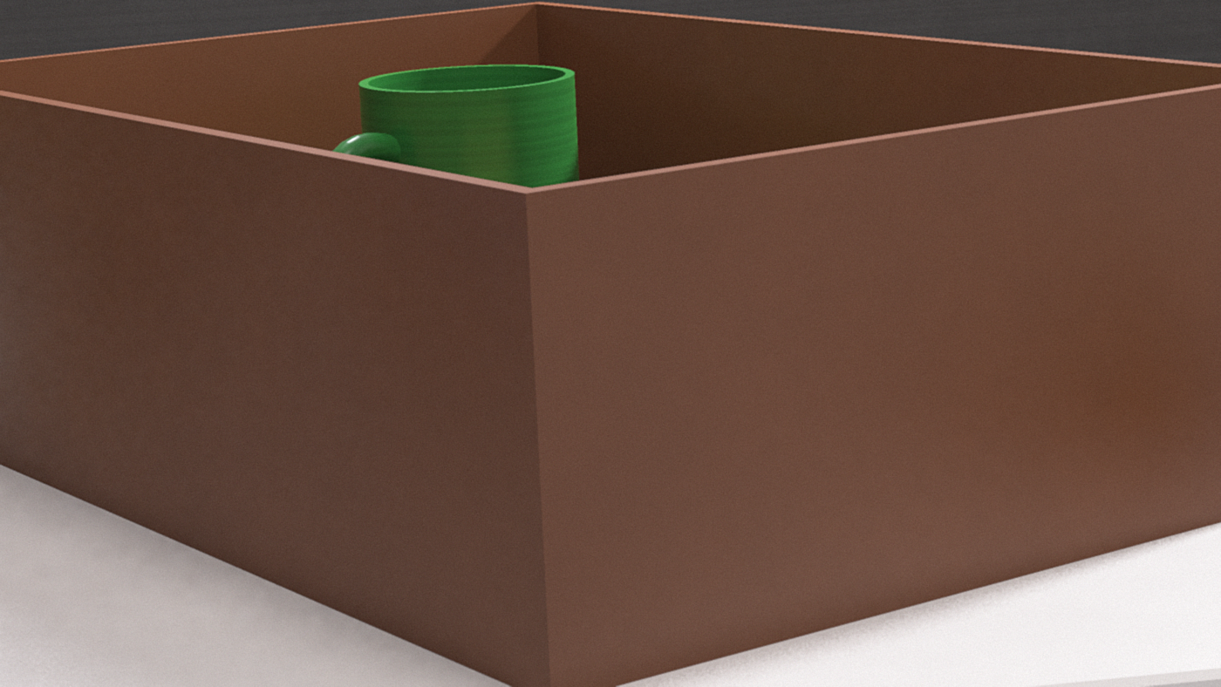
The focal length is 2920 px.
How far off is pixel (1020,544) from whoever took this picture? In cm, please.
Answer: 75.9 centimetres
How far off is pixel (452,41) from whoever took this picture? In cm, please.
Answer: 107.8 centimetres
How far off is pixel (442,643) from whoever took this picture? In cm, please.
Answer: 71.5 centimetres
